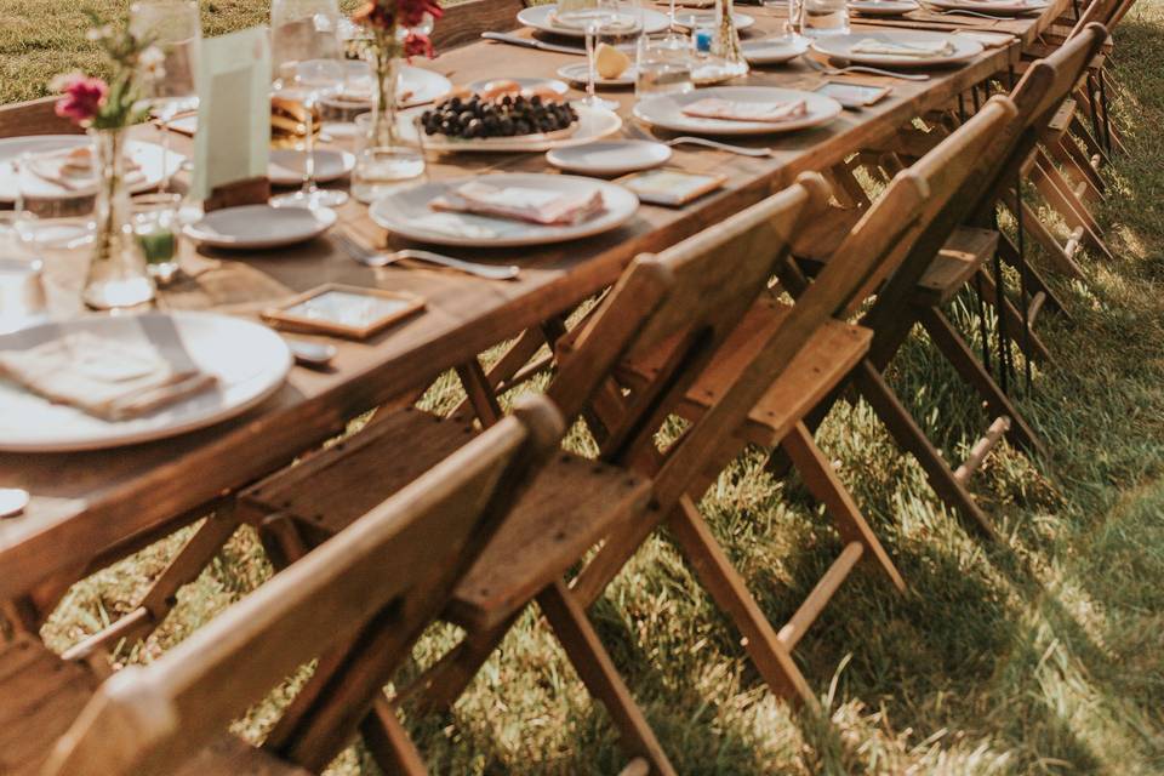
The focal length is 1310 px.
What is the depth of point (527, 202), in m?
2.11
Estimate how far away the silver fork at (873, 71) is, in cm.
341.9
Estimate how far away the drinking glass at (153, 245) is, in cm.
183.1
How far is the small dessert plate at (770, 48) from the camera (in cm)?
352.3
